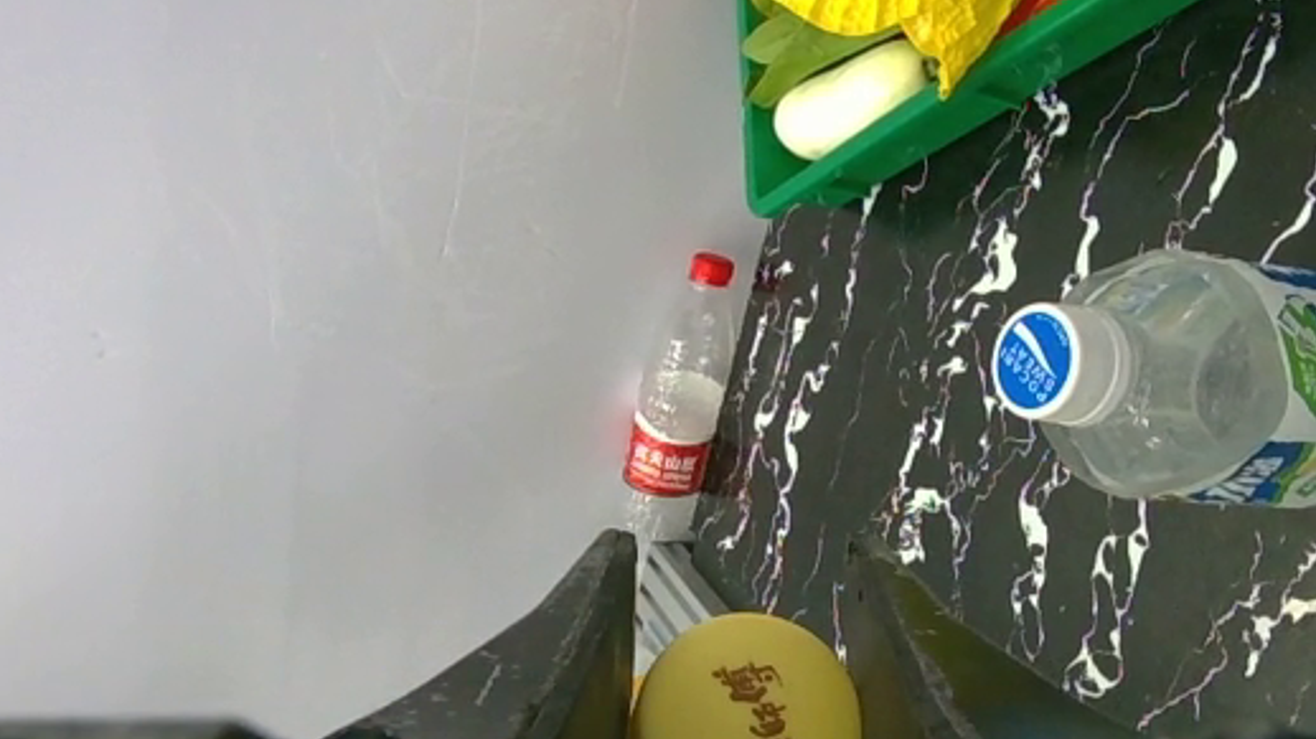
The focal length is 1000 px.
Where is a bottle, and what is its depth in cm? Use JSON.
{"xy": [1195, 377], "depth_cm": 24.8}
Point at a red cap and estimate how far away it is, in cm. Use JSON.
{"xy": [710, 267], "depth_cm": 73.5}
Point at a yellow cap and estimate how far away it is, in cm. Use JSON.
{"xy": [743, 732], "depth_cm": 11.9}
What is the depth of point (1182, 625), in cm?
43.2
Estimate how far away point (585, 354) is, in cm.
75.4
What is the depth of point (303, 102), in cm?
59.9
